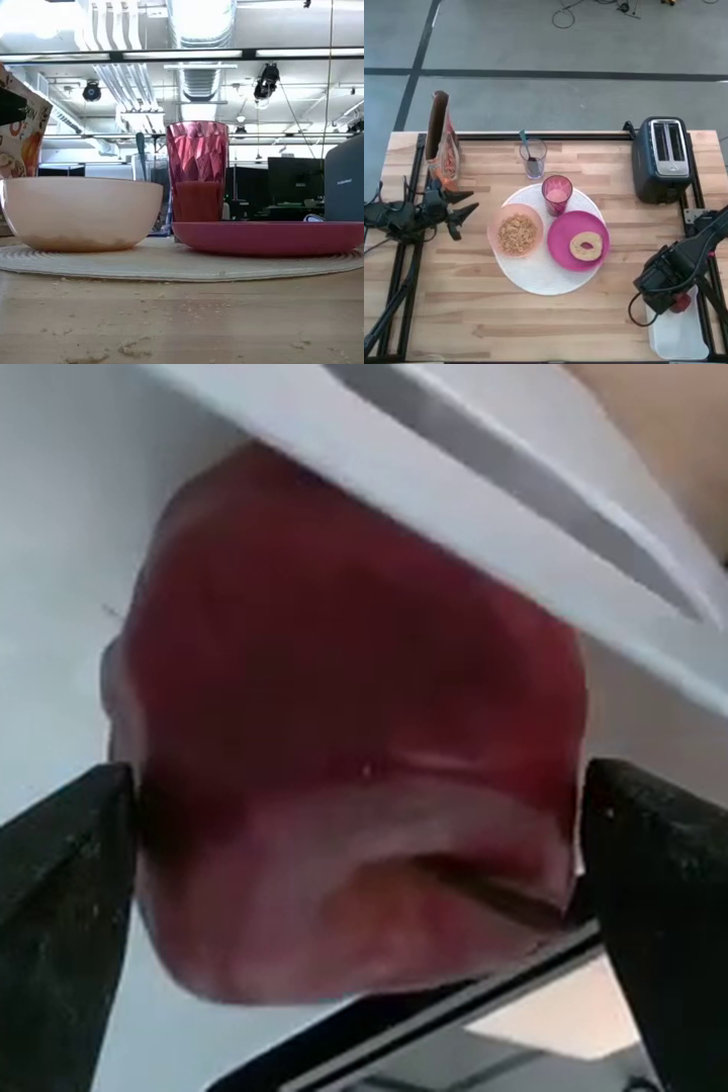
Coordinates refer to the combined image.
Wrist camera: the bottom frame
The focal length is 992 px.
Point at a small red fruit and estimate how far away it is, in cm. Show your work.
Position in the image: (356, 726)
Edge pixels: (113, 743), (582, 689)
Apparent span = sqrt((582 - 113)**2 + (743 - 689)**2) = 472 px
Physical span ~ 5.2 cm
Distance from the camera = focal length * physical span / apparent span = 992 * 5.2 / 472 = 10.9 cm
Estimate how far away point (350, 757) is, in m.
0.10
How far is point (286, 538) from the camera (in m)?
0.11
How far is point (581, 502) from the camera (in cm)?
13.2
